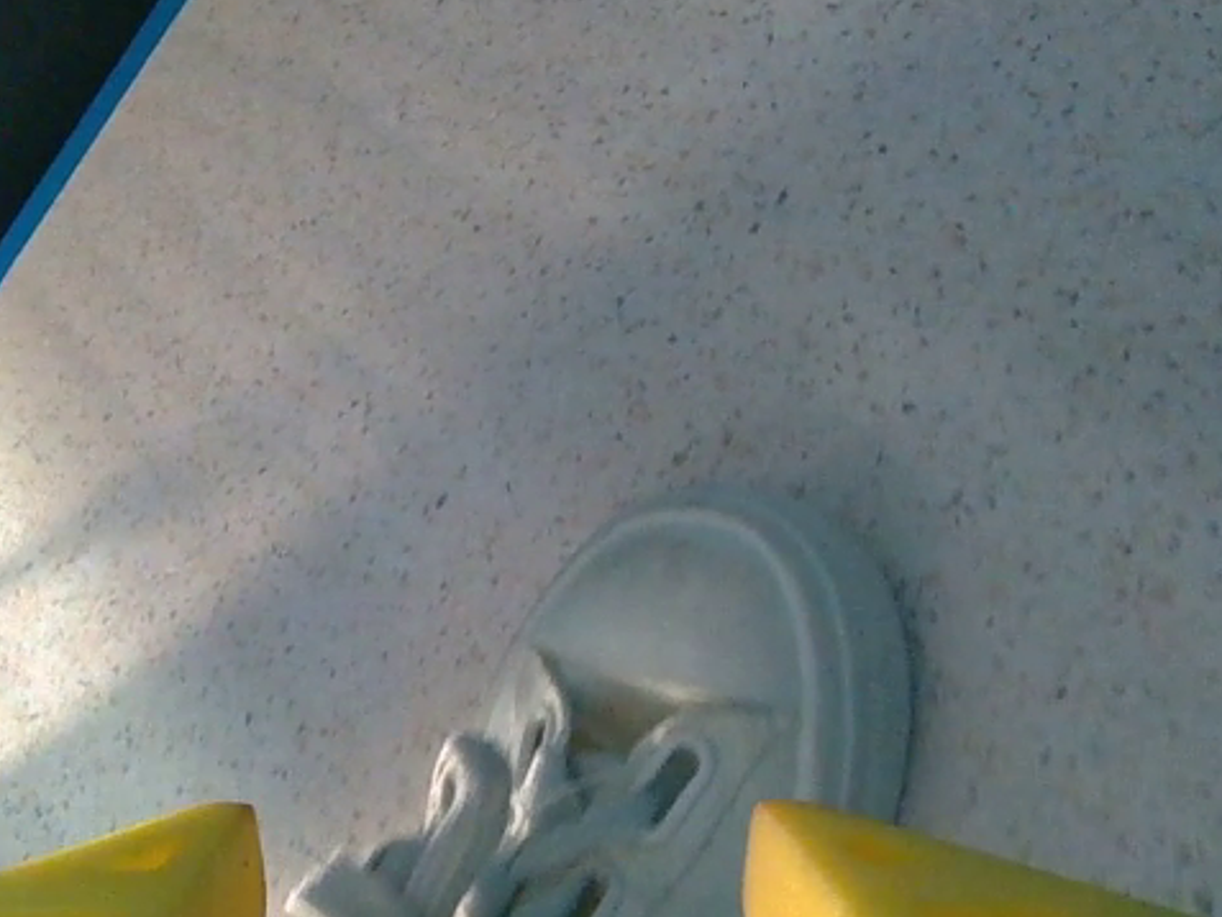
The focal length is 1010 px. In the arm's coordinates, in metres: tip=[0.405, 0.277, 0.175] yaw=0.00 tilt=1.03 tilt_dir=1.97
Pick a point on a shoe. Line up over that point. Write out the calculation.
Shoe: pixel (708, 664)
Where the gripper would land: (915, 908)
Gap right in the picture ≈ -0.021 m
Gap up in the picture ≈ 0.046 m
Picture right, in the arm's axes = (cos(yaw), sin(yaw)) = (cos(0.00), sin(0.00)) = (1.000, 0.000)
Picture up, in the arm's axes = (-sin(yaw), cos(yaw)) = (0.000, 1.000)
Move = gap right · picture right + gap up · picture up = -0.021 · (1.000, 0.000) + 0.046 · (0.000, 1.000) = (-0.021, 0.046) m
Goal = tip + move = (0.405, 0.277) + (-0.021, 0.046) = (0.384, 0.323) m
Distance to move = √((-0.021)² + 0.046²) = 0.051 m
Lined up before the move (within 0.02 m)? 0.051 ≥ 0.02, so no
